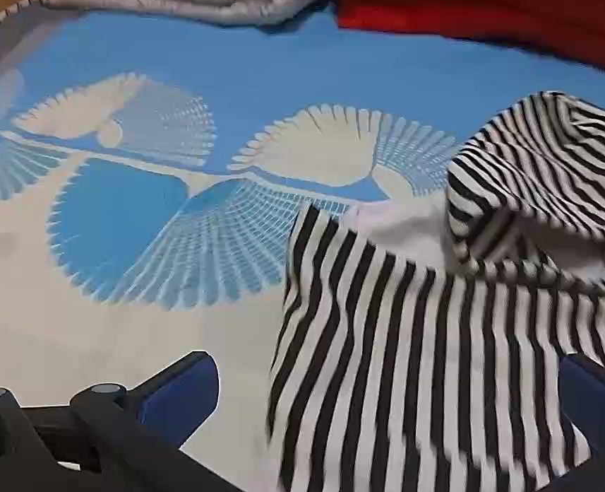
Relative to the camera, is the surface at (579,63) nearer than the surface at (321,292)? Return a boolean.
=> False
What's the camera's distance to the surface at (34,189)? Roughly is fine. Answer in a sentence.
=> The estimated depth of the surface at (34,189) from the camera is 19 inches.
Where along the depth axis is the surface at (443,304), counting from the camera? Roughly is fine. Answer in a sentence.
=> The camera sees the surface at (443,304) at a depth of 14 inches.
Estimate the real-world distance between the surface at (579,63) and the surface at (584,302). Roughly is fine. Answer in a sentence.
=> The Euclidean distance from the surface at (579,63) to the surface at (584,302) measures 21 inches.
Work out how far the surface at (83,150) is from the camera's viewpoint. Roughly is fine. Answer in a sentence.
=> In camera coordinates, the surface at (83,150) has a depth of 20 inches.
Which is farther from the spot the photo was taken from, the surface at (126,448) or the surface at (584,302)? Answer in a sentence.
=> Of the surface at (126,448) and the surface at (584,302), the one sitting further away is the surface at (584,302).
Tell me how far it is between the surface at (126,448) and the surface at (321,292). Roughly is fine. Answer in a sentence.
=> A string stretched from the surface at (126,448) to the surface at (321,292) would measure 10 inches.
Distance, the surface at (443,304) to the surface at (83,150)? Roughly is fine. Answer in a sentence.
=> Taking depth into account, the surface at (443,304) and the surface at (83,150) are 16 inches apart.
